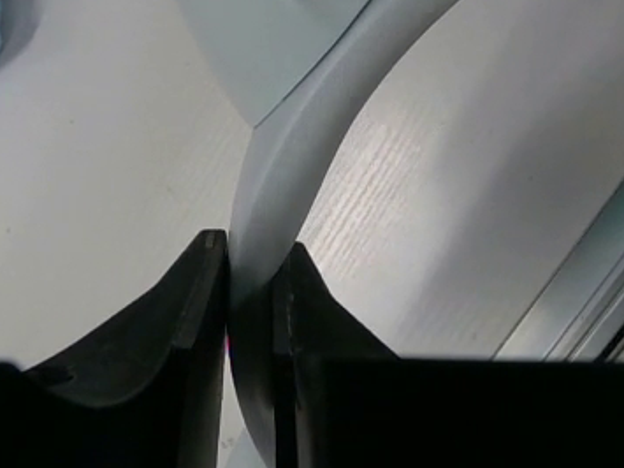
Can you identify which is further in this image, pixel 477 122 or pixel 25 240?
pixel 25 240

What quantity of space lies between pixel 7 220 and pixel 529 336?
0.298 meters

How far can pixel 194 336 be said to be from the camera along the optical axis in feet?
0.305

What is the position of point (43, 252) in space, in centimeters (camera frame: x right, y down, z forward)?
(-15.8, 1.1, 40.0)

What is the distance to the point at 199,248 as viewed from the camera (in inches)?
5.24

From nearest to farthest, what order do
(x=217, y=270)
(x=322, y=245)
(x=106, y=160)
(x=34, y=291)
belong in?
1. (x=217, y=270)
2. (x=322, y=245)
3. (x=106, y=160)
4. (x=34, y=291)

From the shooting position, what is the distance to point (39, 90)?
0.386 m

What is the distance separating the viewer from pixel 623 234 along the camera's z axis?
1.060 ft

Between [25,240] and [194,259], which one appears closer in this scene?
[194,259]

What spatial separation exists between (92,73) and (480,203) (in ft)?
0.725

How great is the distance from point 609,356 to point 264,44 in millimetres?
274

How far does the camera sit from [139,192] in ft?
1.244

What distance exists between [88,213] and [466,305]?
212 millimetres

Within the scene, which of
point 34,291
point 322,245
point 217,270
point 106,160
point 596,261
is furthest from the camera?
point 34,291

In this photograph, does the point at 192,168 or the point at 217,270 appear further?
the point at 192,168

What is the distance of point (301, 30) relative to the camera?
0.112m

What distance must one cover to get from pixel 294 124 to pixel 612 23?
249mm

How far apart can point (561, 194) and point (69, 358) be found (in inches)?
11.20

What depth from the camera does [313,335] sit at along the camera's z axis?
0.304 ft

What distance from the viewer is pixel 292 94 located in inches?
4.69

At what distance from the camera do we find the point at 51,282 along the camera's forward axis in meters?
0.402

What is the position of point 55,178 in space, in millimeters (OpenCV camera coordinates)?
(-149, -32, 391)

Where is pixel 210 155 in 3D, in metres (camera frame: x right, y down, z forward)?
(-0.055, -0.042, 0.366)
